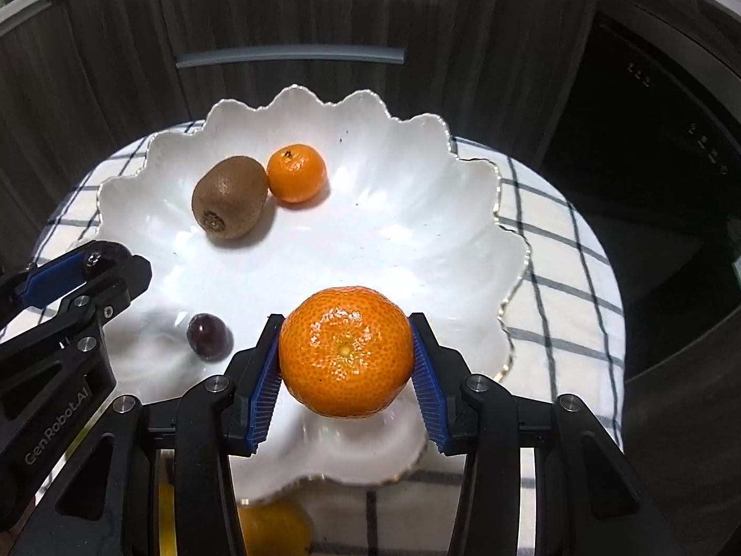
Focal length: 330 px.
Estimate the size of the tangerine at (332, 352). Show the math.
Real size ≈ 4.2 cm
Edges: (278, 352), (413, 352)
Apparent size = 413 − 278 = 135 px
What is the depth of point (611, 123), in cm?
44.1
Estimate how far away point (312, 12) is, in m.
0.578
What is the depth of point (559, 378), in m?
0.173
